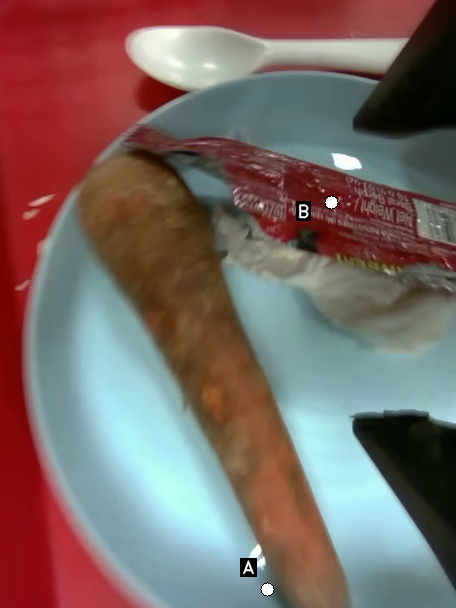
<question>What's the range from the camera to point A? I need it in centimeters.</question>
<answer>Close to 12.4 cm.</answer>
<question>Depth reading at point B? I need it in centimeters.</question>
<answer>The camera is 11.4 cm from point B.</answer>
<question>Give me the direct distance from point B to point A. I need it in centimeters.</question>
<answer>Around 11.3 cm.</answer>
